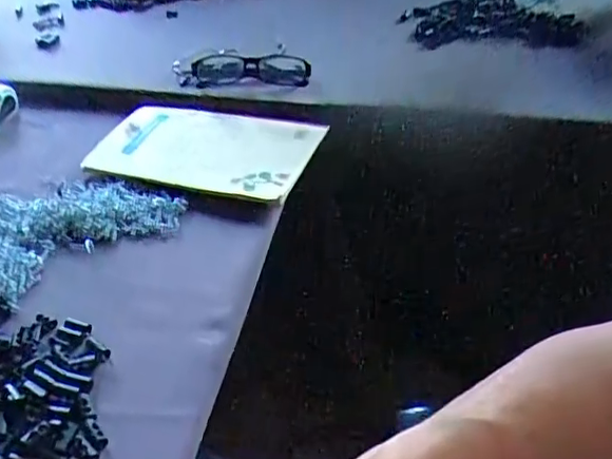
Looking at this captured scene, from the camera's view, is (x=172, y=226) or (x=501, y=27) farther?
(x=501, y=27)

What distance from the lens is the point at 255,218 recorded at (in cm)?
51.7

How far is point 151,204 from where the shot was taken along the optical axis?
51.3 centimetres

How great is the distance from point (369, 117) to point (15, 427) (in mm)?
417

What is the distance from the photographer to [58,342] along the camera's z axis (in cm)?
39.4

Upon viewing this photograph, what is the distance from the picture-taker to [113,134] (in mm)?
596

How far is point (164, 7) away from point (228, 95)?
0.977 feet

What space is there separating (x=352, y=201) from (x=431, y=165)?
91mm

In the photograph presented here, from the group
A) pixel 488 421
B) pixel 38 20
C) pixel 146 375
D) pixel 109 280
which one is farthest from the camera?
pixel 38 20

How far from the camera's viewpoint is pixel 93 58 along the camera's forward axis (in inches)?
38.83

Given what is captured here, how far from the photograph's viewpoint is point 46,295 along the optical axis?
43.2 cm

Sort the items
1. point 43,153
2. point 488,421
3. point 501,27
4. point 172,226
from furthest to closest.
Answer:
point 501,27, point 43,153, point 172,226, point 488,421

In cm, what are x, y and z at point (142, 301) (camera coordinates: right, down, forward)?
(-12.3, 5.4, 44.0)

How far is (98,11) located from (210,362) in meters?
0.714

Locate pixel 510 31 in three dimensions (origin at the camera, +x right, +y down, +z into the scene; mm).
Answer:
(252, -248, 780)

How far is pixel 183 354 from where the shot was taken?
0.402 metres

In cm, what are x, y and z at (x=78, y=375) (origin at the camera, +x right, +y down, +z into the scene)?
(-14.8, 9.5, 37.5)

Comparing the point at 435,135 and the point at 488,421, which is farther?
the point at 435,135

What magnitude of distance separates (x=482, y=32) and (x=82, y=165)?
51.4 cm

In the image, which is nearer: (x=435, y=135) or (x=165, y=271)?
(x=165, y=271)

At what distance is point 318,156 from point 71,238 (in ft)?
0.827

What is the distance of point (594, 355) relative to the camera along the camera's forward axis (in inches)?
13.17

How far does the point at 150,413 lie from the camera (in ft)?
1.179
